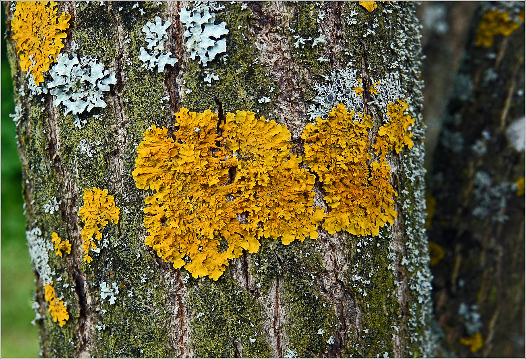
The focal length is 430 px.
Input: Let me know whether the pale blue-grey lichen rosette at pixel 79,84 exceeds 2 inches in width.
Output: no
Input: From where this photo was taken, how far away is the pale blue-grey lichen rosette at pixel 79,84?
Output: The distance from the camera to the pale blue-grey lichen rosette at pixel 79,84 is 0.194 meters.
